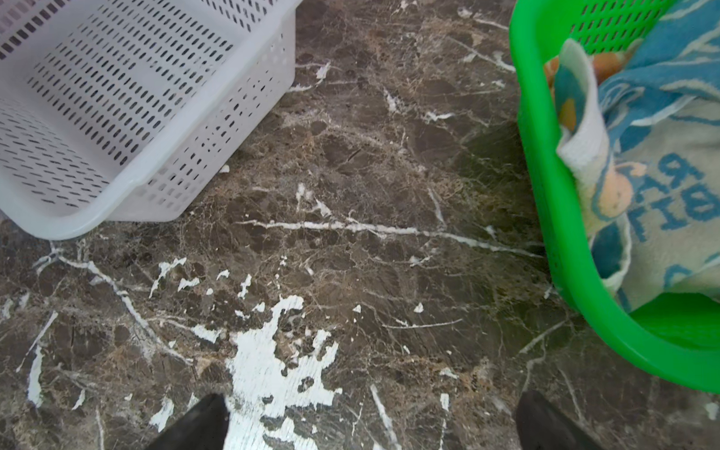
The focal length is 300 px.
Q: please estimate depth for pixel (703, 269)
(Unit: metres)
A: 0.184
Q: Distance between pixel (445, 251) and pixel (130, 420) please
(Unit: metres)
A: 0.301
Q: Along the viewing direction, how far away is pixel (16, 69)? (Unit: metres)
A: 0.365
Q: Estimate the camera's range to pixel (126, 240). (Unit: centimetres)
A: 30.6
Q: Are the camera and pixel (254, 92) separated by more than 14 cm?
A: Yes.
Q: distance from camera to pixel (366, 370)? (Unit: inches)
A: 9.6
